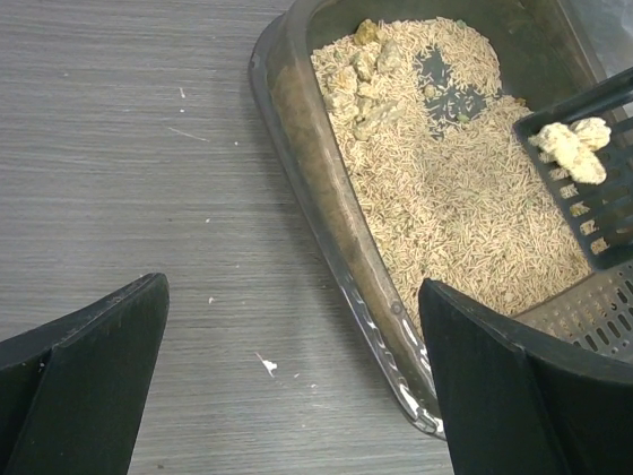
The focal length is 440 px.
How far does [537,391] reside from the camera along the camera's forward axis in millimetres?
77

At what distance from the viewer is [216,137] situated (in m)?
0.376

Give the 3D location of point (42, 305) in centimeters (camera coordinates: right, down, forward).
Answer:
(-21.0, 5.3, 32.7)

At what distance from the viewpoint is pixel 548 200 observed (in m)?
0.392

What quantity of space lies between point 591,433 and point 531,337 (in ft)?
0.105

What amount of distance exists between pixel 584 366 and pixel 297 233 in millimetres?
301

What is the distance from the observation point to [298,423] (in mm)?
338

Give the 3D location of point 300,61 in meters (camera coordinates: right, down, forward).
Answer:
(-0.011, -0.114, 0.283)

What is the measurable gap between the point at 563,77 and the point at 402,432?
31.6cm

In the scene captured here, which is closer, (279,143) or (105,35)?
(279,143)

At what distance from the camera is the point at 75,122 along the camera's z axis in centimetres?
36.0

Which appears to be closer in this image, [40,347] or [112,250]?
[40,347]

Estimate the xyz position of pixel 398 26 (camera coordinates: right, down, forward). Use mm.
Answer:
(75, -194, 404)

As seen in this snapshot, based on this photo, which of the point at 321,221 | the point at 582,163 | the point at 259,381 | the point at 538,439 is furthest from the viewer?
the point at 259,381

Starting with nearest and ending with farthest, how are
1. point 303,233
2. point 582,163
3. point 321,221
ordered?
point 582,163, point 321,221, point 303,233

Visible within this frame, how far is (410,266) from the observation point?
35.9 centimetres

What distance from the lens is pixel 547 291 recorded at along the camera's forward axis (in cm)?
37.2

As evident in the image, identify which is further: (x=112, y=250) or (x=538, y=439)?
(x=112, y=250)

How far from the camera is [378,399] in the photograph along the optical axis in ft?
1.149

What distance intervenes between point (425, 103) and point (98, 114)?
289mm

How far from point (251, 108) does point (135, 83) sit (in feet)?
0.340

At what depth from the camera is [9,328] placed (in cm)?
32.0
